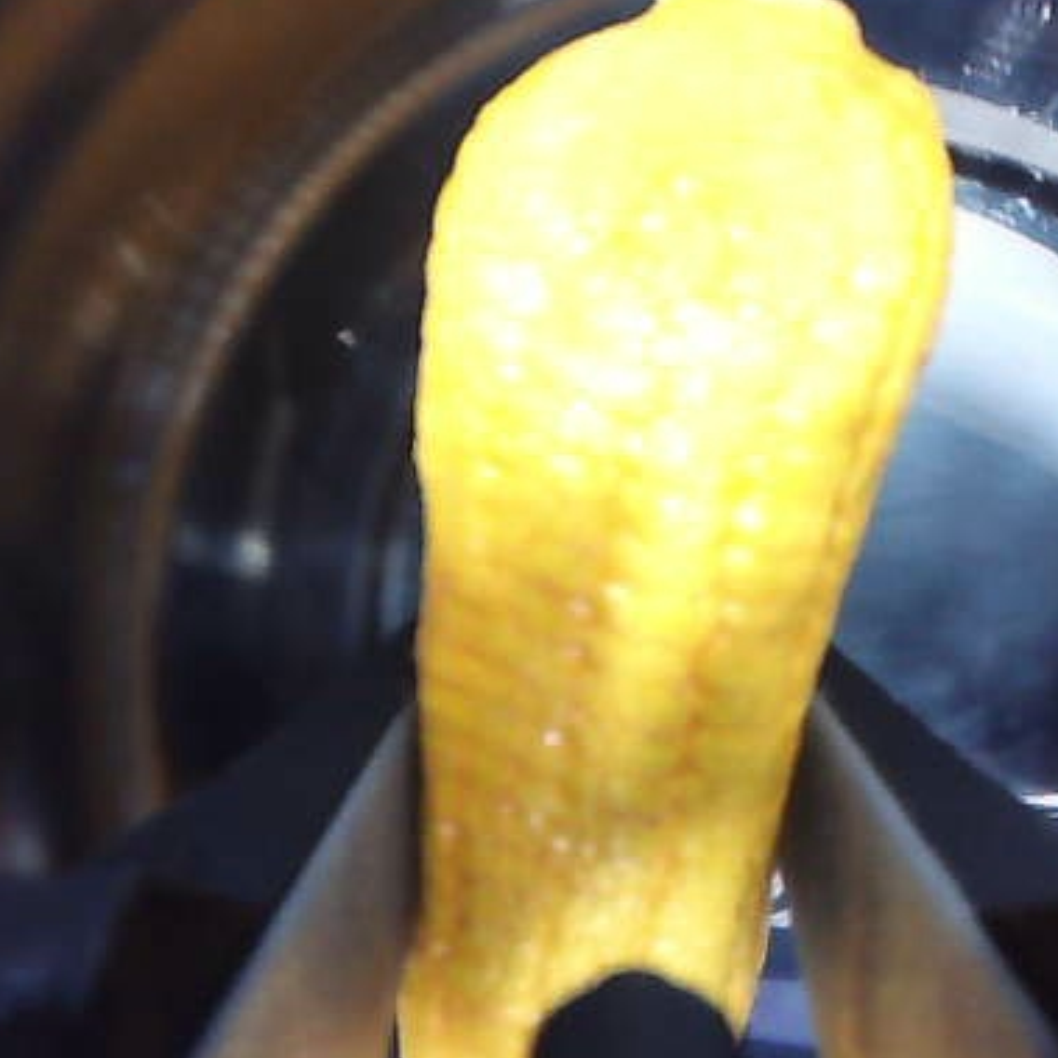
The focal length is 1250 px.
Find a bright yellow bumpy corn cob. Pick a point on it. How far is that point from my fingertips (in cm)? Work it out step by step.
Where the fingertips would meet: pixel (629, 708), depth ≈ 12.3 cm
Bright yellow bumpy corn cob: pixel (668, 526), depth ≈ 8.8 cm
Ahead = object depth − fingertip depth = 8.8 − 12.3 = -3.5 cm
Right of the fingertips ≈ 0.2 cm
Down from the fingertips ≈ -2.1 cm
Distance = √(ahead² + right² + down²) = √((-3.5)² + 0.2² + (-2.1)²) = 4.1 cm
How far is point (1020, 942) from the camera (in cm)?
6.7
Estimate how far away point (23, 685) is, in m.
0.140
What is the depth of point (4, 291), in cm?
12.9
